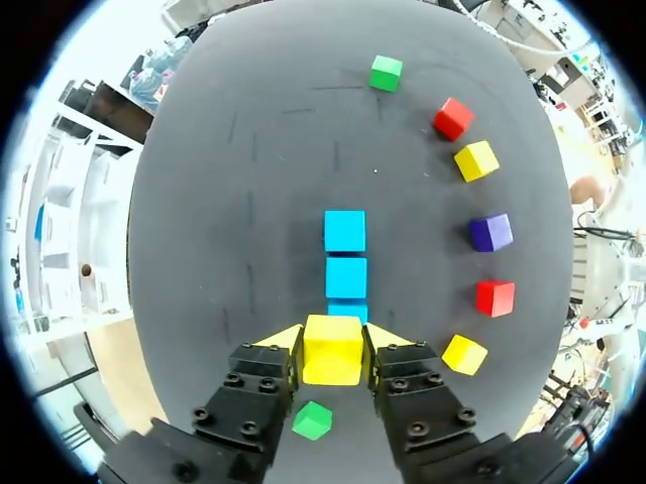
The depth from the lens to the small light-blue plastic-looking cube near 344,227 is 0.16 m.
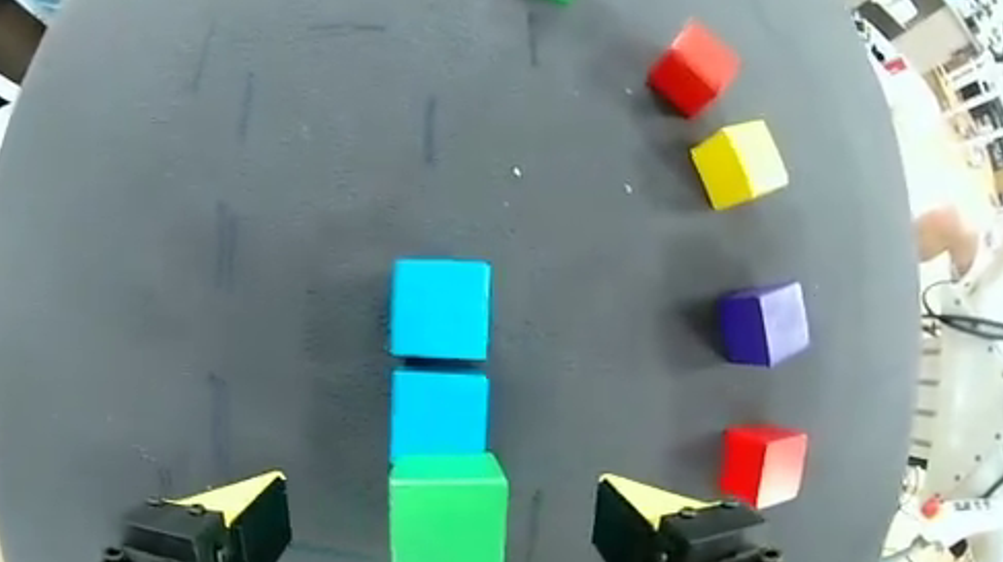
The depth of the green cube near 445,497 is 0.11 m.
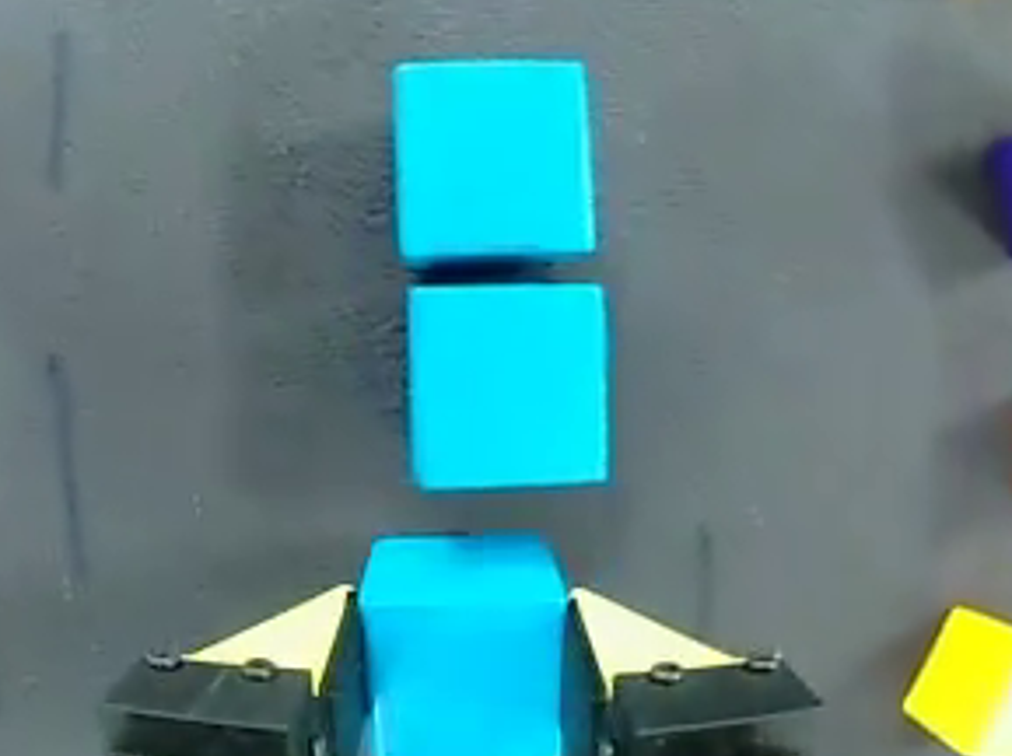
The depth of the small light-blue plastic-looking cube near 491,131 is 0.11 m.
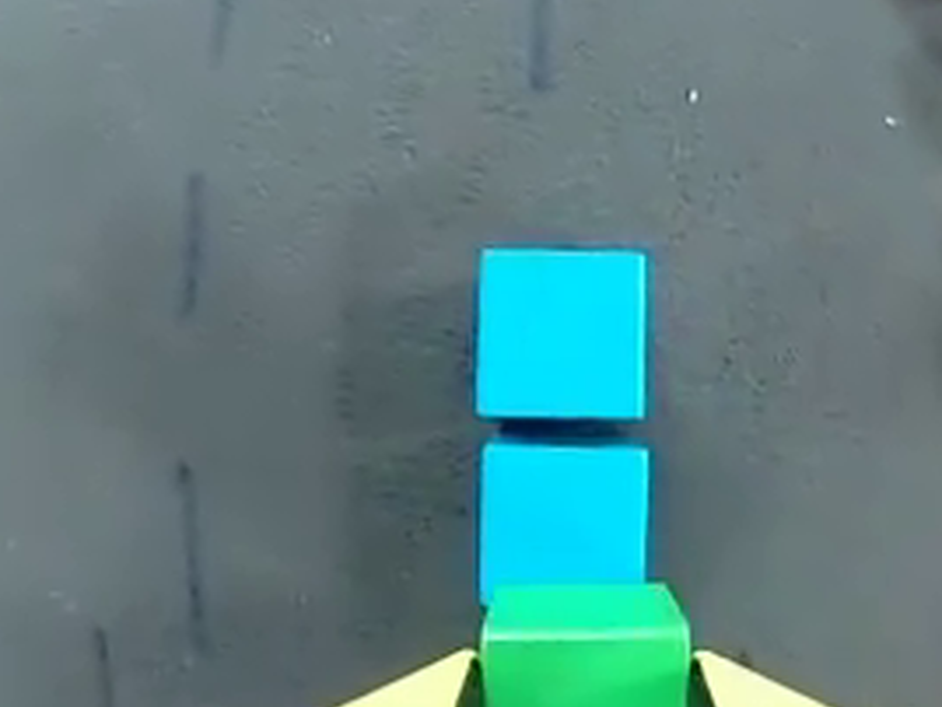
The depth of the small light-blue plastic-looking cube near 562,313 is 0.13 m.
